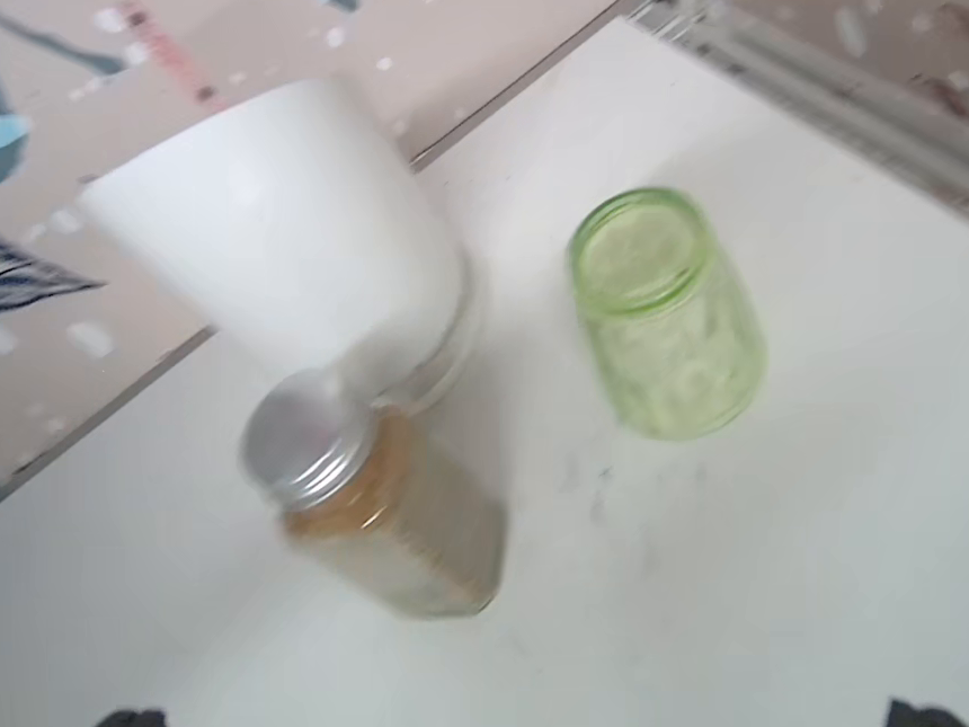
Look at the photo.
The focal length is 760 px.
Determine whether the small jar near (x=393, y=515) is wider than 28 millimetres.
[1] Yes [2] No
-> 1
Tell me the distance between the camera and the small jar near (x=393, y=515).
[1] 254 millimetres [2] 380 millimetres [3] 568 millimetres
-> 1
